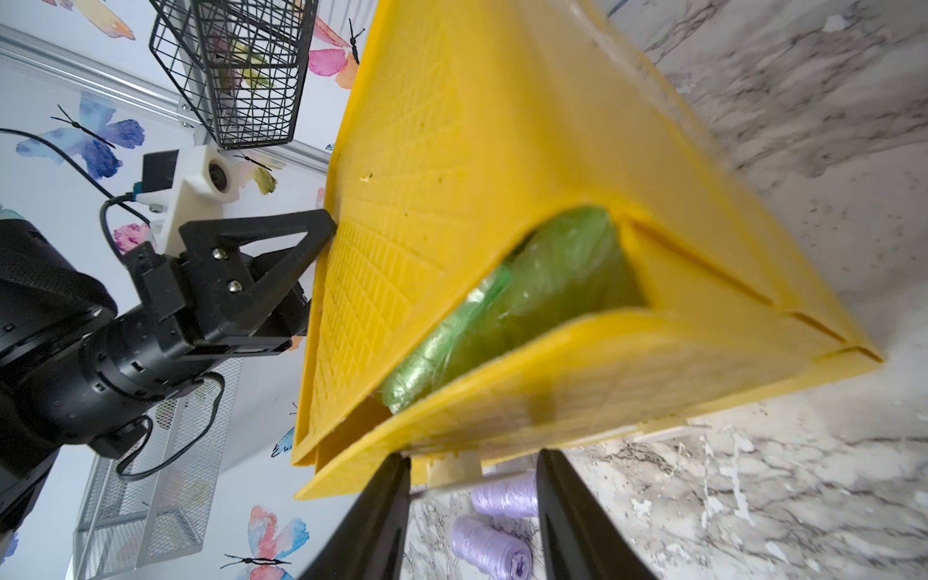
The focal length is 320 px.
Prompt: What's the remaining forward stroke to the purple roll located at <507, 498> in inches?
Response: roughly 4.8 inches

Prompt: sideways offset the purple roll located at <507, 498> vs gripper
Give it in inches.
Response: 1.4 inches to the right

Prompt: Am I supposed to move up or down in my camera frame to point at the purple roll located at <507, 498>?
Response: down

